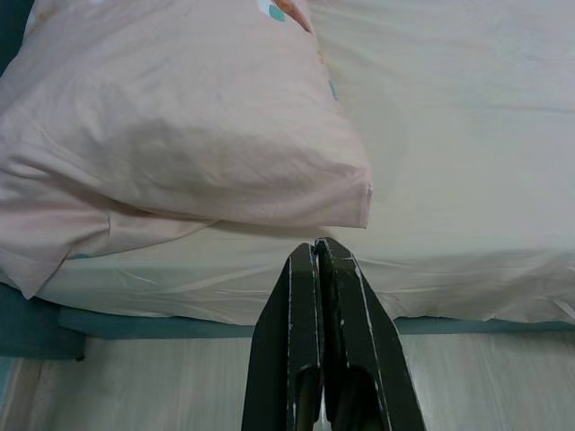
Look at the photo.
Out of the spot at x=450, y=241 and the spot at x=19, y=393, which is closer in?
Answer:
spot at x=450, y=241
Compute the depth difference, the spot at x=451, y=94 minus the spot at x=322, y=383. Answer in inches.
Answer:
15.7
Which one's nearer, the spot at x=369, y=364 or the spot at x=494, y=341?
Answer:
spot at x=369, y=364
Range to the spot at x=295, y=261 in inches?
Answer:
3.5
How far is it from the spot at x=295, y=261 over to the spot at x=369, y=364 in inches?
Answer:
1.2
